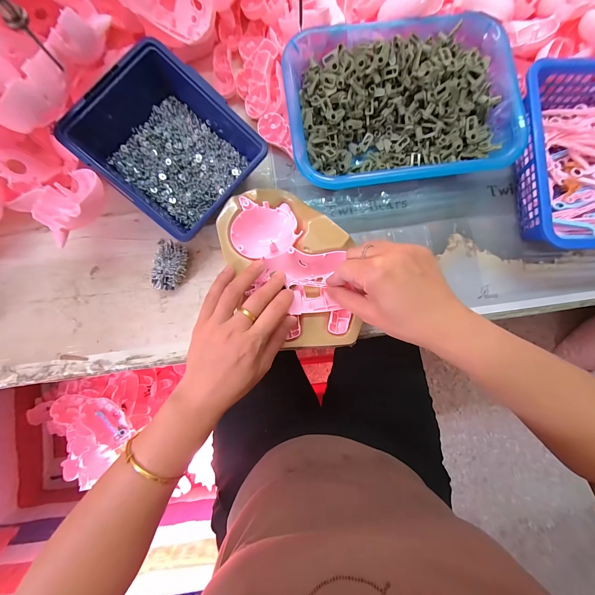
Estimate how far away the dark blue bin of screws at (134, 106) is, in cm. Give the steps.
Edge pixels: (99, 80), (230, 196)
Real span ≈ 19.2 cm
Span in the image = √((230 − 99)² + (196 − 80)²) = 175 px
Focal length ≈ 260 px
Depth = focal length × real span ÷ span in the image = 260 × 19.2 ÷ 175 = 28.5 cm
